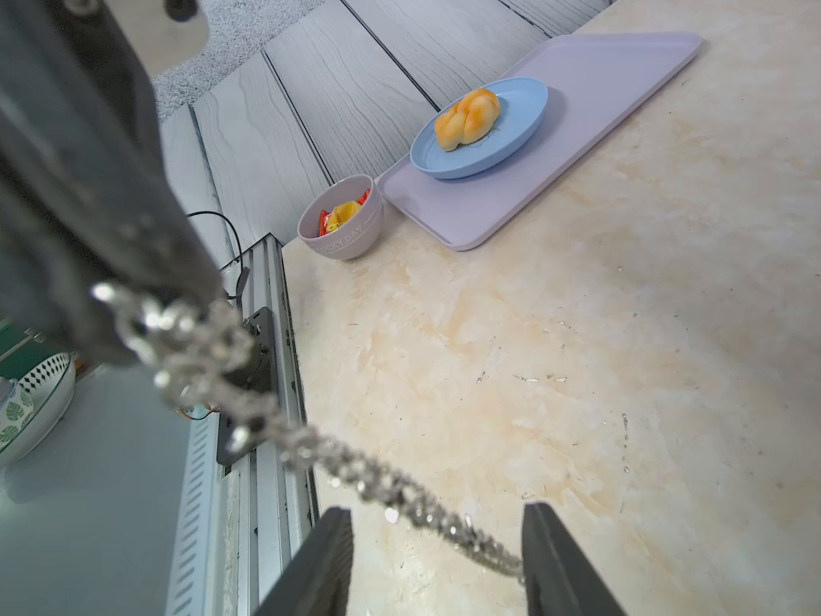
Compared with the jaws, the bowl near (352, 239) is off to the left.
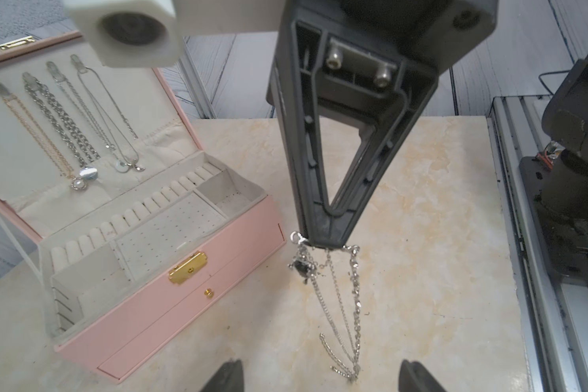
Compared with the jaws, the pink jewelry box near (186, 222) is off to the left.
